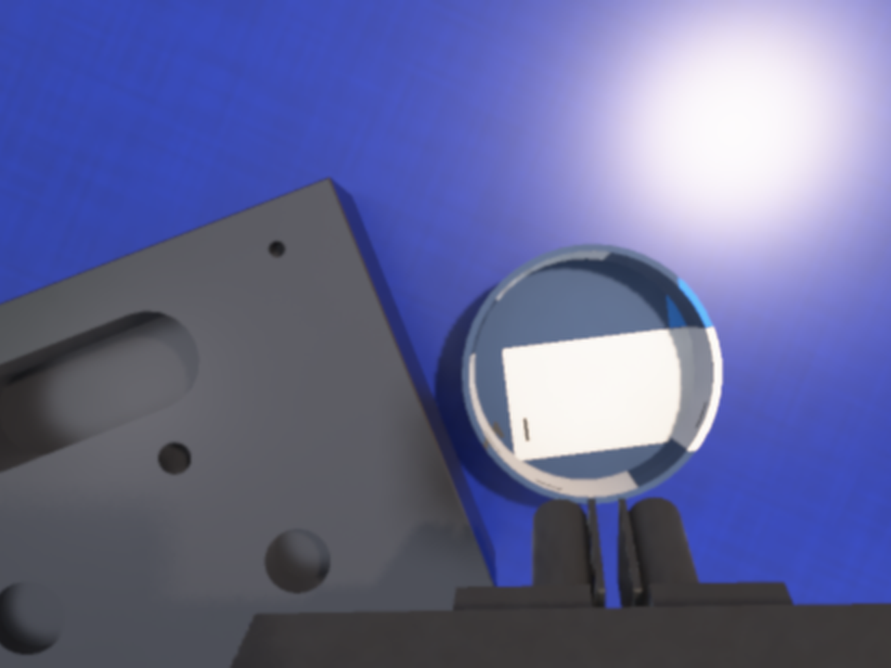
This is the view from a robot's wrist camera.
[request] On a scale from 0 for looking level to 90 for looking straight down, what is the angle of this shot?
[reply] 87 degrees
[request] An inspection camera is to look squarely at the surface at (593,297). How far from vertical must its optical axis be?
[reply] 0 degrees
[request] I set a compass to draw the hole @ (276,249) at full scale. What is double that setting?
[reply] 4 mm
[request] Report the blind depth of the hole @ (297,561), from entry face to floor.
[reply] 12 mm
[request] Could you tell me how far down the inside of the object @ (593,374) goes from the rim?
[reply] 18 mm
